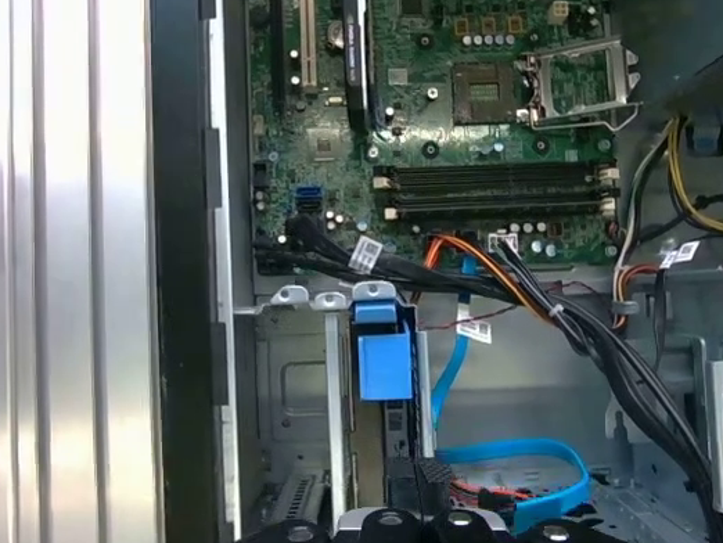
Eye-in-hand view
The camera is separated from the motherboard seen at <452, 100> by 37 centimeters.
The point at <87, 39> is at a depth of 39 centimeters.
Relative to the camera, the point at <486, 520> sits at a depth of 11 centimeters.
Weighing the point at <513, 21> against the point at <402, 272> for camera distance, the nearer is the point at <402, 272>.
